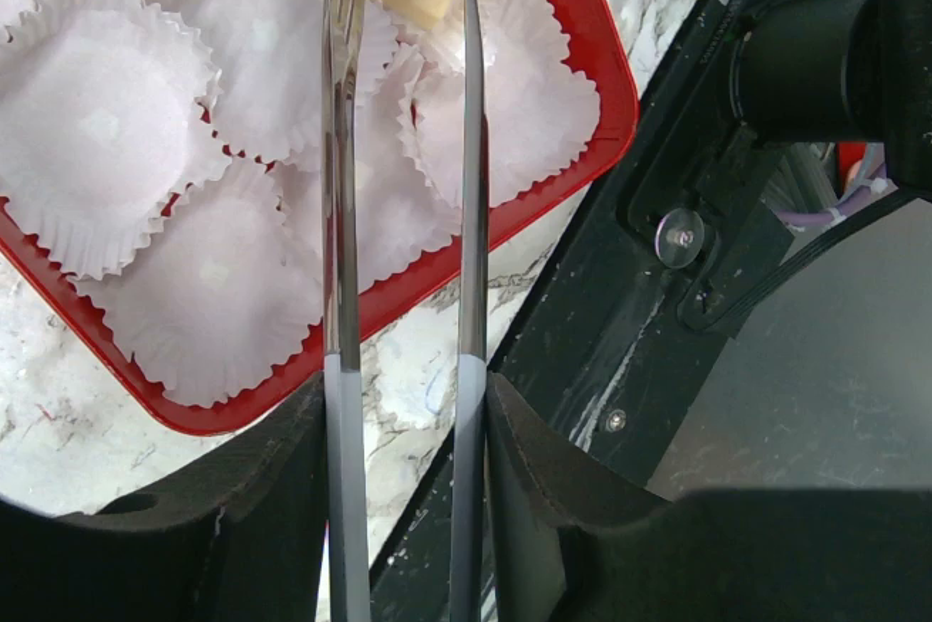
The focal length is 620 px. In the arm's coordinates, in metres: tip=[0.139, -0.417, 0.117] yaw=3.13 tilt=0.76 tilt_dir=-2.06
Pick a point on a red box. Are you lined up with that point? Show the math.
Red box: pixel (594, 59)
Spot straight below the gripper: (319, 311)
Offset right in the picture ≈ 0.091 m
Offset up in the picture ≈ 0.089 m
Picture right, in the arm's axes = (cos(yaw), sin(yaw)) = (cos(3.13), sin(3.13)) = (-1.000, 0.012)
Picture up, in the arm's axes = (-sin(yaw), cos(yaw)) = (-0.012, -1.000)
Move = offset right × picture right + offset up × picture up = 0.091 × (-1.000, 0.012) + 0.089 × (-0.012, -1.000) = (-0.092, -0.088) m
New position = tip + move = (0.139, -0.417) + (-0.092, -0.088) = (0.047, -0.505) m
Distance to move = √((-0.092)² + (-0.088)²) = 0.127 m
Lined up (within 0.02 m)? 0.127 ≥ 0.02, so no
